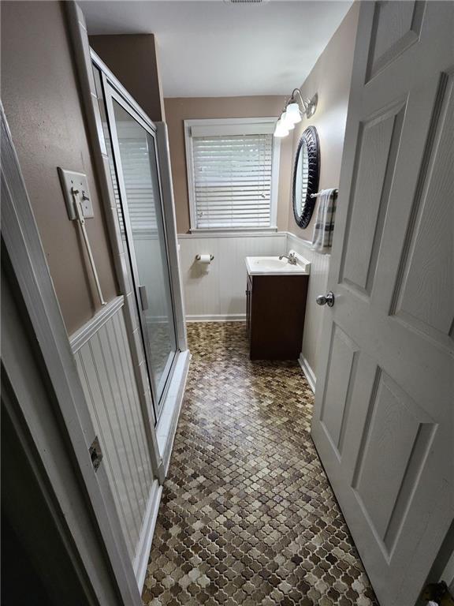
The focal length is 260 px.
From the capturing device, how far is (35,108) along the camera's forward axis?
1.78 ft

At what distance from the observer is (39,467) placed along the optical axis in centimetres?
39

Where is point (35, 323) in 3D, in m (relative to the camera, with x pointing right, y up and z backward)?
(-0.27, -0.03, -0.37)

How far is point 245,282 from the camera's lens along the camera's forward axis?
10.1 ft

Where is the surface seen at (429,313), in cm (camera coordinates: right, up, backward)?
(52, -3, -65)

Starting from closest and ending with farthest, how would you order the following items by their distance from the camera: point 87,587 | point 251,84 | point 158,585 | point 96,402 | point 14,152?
1. point 14,152
2. point 87,587
3. point 96,402
4. point 158,585
5. point 251,84

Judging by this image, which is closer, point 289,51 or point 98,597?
point 98,597

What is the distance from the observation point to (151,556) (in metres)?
1.08

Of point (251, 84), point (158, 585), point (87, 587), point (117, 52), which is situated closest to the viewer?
point (87, 587)

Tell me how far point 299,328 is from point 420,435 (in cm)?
160

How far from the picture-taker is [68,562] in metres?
0.48

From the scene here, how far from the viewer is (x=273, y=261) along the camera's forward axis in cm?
270

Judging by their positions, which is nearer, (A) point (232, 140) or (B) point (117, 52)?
(B) point (117, 52)

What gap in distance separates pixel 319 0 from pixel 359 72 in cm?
79

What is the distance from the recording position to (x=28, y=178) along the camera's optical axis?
0.52 m

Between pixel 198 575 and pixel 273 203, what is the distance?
289 centimetres

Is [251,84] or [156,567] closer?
[156,567]

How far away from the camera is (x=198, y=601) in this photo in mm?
956

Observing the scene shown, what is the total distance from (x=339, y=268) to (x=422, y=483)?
2.57 feet

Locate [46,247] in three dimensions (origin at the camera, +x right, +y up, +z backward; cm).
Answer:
(-40, 12, -56)

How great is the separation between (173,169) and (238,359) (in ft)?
6.74

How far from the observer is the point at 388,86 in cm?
78

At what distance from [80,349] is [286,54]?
7.56 feet
